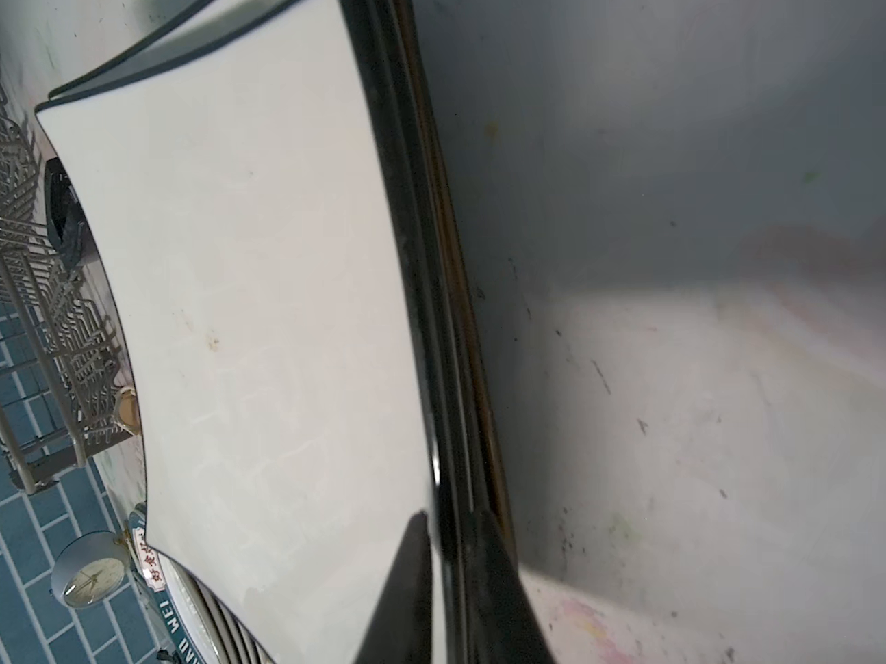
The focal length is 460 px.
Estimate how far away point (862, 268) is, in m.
0.088
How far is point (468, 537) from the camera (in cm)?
8.9
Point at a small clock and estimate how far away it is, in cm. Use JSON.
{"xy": [88, 574], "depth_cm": 63.6}
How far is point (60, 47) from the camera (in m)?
0.329
